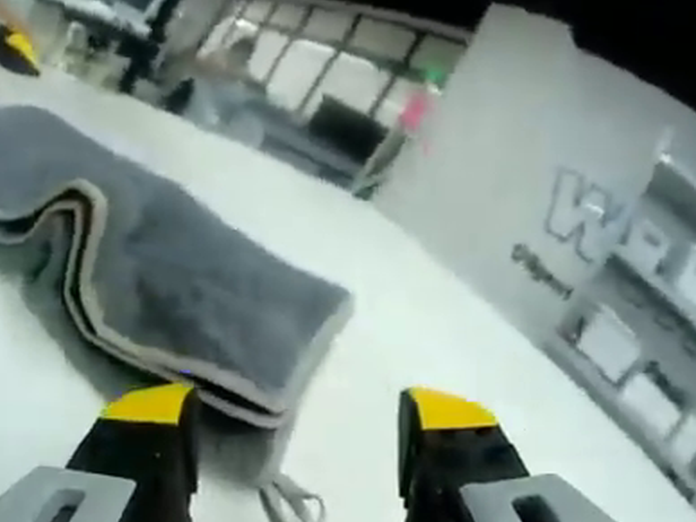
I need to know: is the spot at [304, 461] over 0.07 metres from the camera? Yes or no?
yes

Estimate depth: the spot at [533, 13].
2.33 metres

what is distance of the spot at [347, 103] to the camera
4.08 metres

